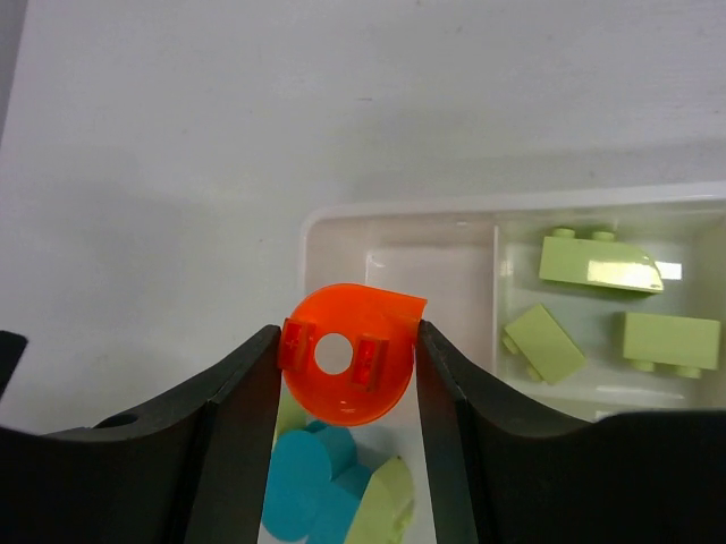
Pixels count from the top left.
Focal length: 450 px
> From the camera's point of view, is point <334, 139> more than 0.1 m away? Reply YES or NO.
YES.
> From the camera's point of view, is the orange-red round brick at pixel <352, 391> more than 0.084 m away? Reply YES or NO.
YES.
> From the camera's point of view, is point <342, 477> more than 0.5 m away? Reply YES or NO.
NO.
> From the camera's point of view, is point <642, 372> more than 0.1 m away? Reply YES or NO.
YES.
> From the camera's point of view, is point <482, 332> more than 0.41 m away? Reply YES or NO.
NO.
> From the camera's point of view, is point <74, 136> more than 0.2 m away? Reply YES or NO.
YES.
